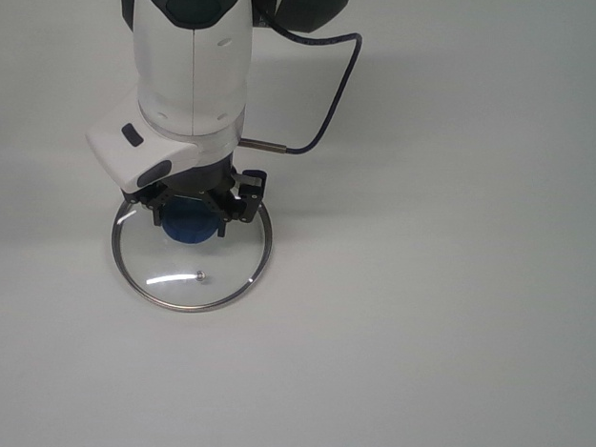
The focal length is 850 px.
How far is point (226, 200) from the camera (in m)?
0.842
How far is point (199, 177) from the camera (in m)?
0.732
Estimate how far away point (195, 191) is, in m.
0.750
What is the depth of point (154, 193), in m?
0.818
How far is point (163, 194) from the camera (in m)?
0.804
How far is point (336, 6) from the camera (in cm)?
66.8
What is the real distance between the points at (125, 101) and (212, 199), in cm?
14.8
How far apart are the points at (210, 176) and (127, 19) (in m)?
0.153
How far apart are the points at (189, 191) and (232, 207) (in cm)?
9.5
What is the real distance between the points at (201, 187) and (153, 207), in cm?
10.7
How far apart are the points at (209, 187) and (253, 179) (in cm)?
5.8
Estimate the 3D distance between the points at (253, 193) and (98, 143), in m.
0.168
